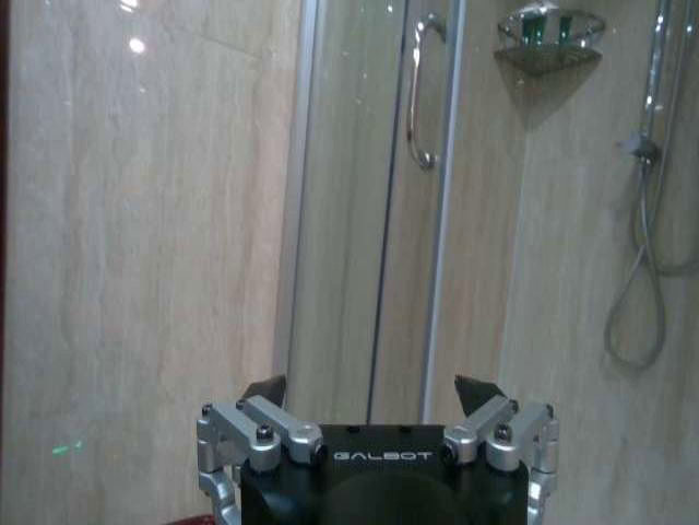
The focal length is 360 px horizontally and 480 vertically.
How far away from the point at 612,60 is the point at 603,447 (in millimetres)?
863

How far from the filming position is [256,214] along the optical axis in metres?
0.859

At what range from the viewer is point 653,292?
95.1 cm

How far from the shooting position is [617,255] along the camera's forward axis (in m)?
1.028

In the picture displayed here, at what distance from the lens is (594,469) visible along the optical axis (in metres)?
1.041

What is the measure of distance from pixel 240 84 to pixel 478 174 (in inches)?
31.04

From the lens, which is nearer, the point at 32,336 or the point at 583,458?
the point at 32,336

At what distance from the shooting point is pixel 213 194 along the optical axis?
2.653 ft

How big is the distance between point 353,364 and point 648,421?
794mm

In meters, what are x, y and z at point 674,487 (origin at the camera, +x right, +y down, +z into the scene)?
(0.807, 0.414, 0.894)

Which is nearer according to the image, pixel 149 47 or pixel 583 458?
pixel 149 47

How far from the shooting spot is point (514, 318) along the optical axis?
4.217ft

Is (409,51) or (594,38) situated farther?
(594,38)

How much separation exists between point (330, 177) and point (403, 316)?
0.399 metres

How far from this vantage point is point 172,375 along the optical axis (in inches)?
31.67

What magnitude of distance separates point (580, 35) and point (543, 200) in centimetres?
39.5

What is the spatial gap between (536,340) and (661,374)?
33.7 cm

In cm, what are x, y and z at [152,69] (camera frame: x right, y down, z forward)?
(-41.0, -30.4, 73.2)

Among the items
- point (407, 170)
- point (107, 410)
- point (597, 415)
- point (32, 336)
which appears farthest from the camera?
point (597, 415)

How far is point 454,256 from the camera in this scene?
1.177 metres

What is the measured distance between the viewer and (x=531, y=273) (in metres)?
1.245

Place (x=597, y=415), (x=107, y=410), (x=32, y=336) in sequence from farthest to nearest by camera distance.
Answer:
(x=597, y=415) → (x=107, y=410) → (x=32, y=336)

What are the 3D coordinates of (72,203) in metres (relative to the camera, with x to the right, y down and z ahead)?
(-0.543, -0.092, 0.692)
